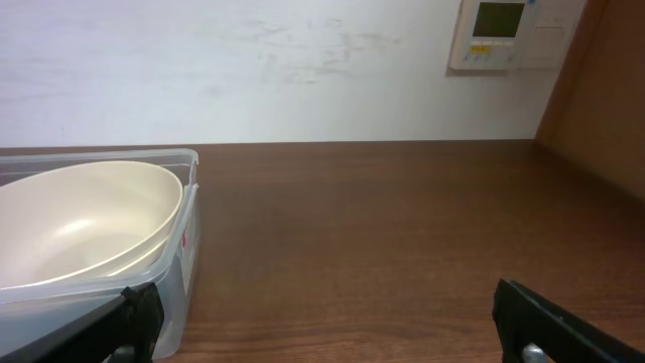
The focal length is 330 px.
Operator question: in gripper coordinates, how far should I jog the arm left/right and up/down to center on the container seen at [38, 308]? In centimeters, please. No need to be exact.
The gripper should go 16 centimeters to the left and 7 centimeters down.
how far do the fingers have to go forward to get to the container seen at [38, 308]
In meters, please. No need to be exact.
Looks like 0.06 meters.
